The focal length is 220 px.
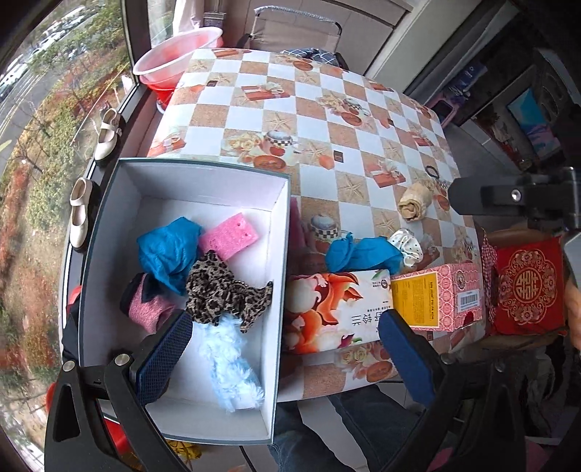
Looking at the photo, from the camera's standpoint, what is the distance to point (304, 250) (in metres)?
0.320

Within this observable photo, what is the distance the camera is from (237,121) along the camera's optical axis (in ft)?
1.145

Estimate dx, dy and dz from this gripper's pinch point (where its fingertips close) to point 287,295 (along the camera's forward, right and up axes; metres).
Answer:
(0.104, 0.003, -0.016)

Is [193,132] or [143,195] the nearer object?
[143,195]

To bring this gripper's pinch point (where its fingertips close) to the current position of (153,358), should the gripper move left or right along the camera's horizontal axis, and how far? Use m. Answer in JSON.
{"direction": "left", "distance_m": 0.051}

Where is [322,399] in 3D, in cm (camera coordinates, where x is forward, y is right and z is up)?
(77.4, 15.7, -63.9)

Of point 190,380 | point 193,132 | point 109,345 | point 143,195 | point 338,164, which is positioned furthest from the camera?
point 338,164

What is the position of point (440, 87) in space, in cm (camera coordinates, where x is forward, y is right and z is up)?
(89.7, 101.7, 105.1)

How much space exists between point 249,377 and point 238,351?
0.109 ft

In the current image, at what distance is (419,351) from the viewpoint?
68 mm

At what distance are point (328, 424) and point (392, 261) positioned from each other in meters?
0.916

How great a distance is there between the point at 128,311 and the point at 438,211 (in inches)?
23.48

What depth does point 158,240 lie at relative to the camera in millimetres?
225

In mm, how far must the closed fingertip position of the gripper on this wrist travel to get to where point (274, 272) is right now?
110

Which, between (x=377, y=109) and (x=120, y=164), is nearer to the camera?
(x=120, y=164)

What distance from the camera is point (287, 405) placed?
1.895 ft

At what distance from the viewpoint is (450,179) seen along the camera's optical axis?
47.2 cm

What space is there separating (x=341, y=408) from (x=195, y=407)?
1.405ft

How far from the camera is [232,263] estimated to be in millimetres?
287

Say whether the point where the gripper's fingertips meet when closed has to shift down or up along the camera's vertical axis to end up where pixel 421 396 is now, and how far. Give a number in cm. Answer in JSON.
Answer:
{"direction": "down", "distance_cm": 2.1}

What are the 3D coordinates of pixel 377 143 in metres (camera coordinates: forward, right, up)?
(0.420, 0.202, 0.227)

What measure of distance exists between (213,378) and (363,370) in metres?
0.219

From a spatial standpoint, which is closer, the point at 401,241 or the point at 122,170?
the point at 122,170

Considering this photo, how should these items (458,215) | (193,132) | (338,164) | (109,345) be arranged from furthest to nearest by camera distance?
(458,215) → (338,164) → (193,132) → (109,345)

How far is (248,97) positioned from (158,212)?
287 millimetres

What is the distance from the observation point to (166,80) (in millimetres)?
576

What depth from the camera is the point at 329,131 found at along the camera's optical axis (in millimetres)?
393
